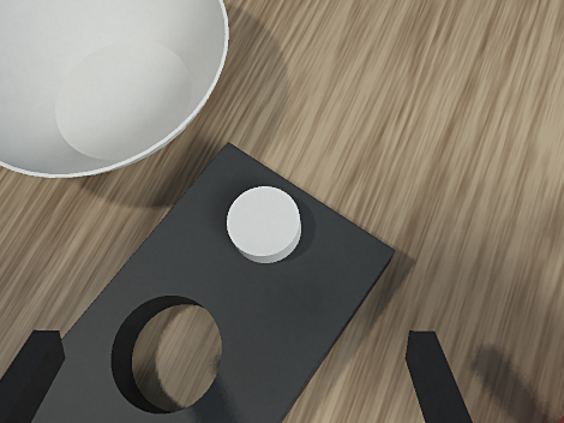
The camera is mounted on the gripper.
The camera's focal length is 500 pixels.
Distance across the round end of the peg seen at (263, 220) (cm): 2.8
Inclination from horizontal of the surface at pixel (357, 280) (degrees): 0
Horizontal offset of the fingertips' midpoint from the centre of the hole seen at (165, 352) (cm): 3.5
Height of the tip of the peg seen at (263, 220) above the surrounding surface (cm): 1.1
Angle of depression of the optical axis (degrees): 69
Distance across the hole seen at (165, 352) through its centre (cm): 4.3
